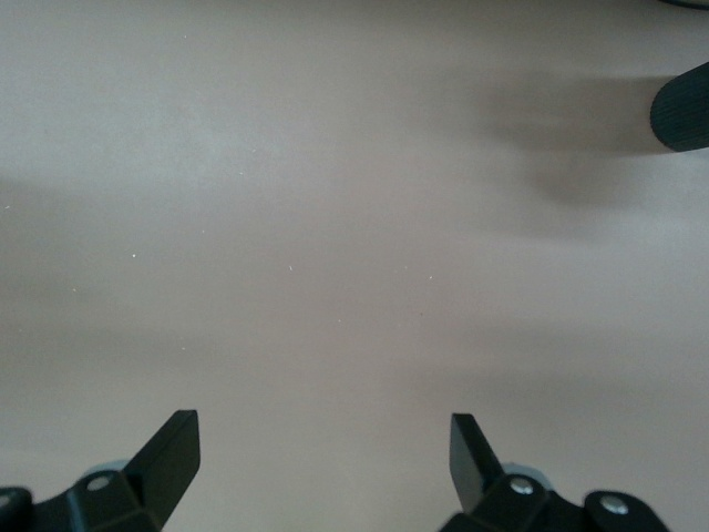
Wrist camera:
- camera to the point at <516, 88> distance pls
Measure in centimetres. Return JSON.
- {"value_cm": 55.0}
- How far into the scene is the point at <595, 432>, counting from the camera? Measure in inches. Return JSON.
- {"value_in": 24.0}
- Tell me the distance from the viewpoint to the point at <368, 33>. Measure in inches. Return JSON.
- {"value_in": 21.6}
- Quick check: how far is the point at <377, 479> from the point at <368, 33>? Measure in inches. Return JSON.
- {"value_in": 24.4}
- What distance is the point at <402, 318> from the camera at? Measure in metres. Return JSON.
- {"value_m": 0.597}
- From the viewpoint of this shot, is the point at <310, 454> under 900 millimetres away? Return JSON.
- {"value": true}
